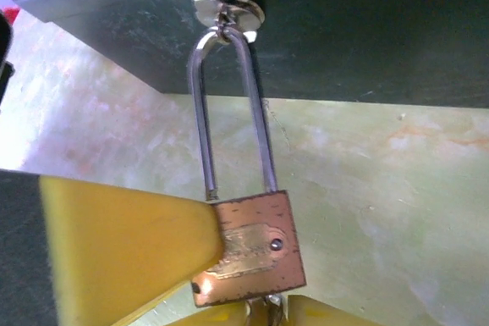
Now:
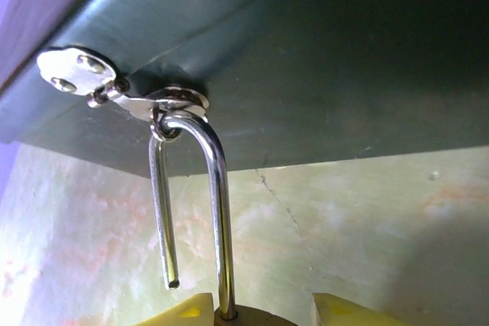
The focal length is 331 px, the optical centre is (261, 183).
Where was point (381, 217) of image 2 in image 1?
[356, 142]
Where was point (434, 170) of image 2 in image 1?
[402, 113]
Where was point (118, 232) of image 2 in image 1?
[117, 133]
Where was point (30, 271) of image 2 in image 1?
[13, 160]
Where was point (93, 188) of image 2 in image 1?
[94, 91]
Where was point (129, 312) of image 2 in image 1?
hidden
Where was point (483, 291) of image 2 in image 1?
[413, 197]
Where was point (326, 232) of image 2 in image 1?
[311, 149]
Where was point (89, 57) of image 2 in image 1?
out of view
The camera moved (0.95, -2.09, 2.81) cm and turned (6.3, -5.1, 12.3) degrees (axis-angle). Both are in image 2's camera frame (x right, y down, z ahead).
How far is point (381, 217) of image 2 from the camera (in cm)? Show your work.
Same point in image 1: (356, 142)
Lens distortion: small
Without the rotation = (356, 142) rotated by (-6.3, 5.1, -12.3) degrees = (380, 155)
Parallax in y = 155 - 217 = -62 px
Pixels from centre = 155 - 183 = -28 px
Depth = (focal length * move down - pixels from centre * move ahead) / parallax = (331 * (-2.09) - (-28) * 2.81) / (-62) = (-691.79 - (-78.68)) / (-62) = -613.11 / (-62) = 9.9 cm
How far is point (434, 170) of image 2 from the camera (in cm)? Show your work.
Same point in image 1: (402, 113)
Lens distortion: small
Without the rotation = (402, 113) rotated by (-6.3, 5.1, -12.3) degrees = (419, 116)
Parallax in y = 116 - 170 = -54 px
Pixels from centre = 116 - 183 = -67 px
Depth = (focal length * move down - pixels from centre * move ahead) / parallax = (331 * (-2.09) - (-67) * 2.81) / (-54) = (-691.79 - (-188.27)) / (-54) = -503.52 / (-54) = 9.3 cm
